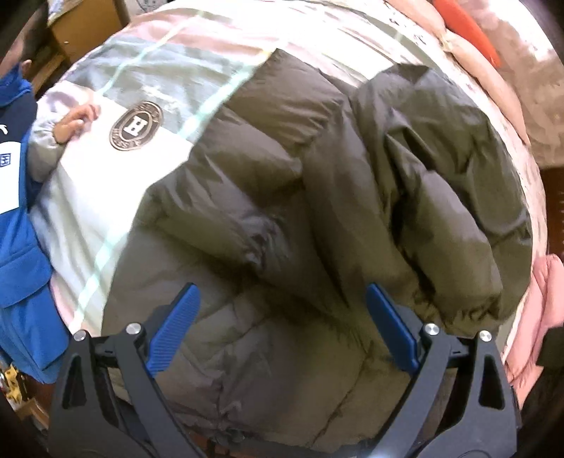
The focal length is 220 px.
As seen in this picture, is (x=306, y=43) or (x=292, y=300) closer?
(x=292, y=300)

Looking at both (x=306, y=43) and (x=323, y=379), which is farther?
(x=306, y=43)

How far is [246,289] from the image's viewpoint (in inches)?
8.98

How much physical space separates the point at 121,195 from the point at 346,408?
42.9cm

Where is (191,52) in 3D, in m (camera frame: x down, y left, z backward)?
(-0.307, 0.159, -0.265)

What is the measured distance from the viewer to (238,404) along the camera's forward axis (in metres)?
0.194

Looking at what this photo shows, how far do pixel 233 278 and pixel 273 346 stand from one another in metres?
0.092

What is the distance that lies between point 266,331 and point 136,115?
1.153 ft

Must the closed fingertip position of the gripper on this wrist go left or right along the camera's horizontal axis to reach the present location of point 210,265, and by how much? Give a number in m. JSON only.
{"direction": "left", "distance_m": 0.077}

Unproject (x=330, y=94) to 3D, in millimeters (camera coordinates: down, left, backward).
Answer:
(-155, -57, -219)

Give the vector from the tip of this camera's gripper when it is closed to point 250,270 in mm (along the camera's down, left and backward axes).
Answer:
(12, 34, -99)

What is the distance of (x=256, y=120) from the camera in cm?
22.7

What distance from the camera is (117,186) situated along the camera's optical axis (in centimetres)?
22.5

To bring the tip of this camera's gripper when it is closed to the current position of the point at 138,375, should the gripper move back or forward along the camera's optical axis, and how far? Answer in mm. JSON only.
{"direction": "back", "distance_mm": 88}

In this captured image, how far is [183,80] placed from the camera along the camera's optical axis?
26.0 centimetres

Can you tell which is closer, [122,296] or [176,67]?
[122,296]

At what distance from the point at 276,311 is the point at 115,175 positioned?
0.275m

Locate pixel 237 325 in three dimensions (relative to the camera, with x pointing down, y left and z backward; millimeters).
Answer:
(108, 49, -219)

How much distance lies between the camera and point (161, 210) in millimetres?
211

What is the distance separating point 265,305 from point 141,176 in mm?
224

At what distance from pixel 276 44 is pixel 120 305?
47.8 centimetres

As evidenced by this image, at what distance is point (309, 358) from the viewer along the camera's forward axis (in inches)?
8.98

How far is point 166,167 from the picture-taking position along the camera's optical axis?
0.245 m

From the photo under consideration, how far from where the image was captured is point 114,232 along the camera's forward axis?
0.215 metres

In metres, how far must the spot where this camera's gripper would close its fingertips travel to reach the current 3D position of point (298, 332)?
0.135
